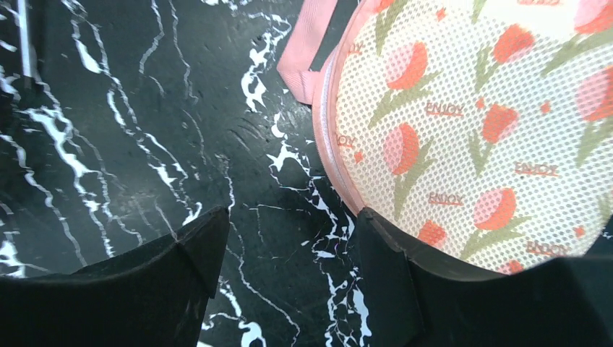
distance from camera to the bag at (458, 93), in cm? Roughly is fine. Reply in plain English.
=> Roughly 18 centimeters from the viewpoint.
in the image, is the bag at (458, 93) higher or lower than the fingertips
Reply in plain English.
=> In the image, the bag at (458, 93) appears higher than the fingertips.
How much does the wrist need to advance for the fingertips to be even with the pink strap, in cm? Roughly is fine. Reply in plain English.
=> 11 centimeters along the approach axis.
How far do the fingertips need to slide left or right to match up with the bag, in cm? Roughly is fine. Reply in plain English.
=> It's 10 centimeters to the right.
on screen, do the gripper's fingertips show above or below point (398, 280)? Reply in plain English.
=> In the image, the gripper's fingertips are above point (398, 280).
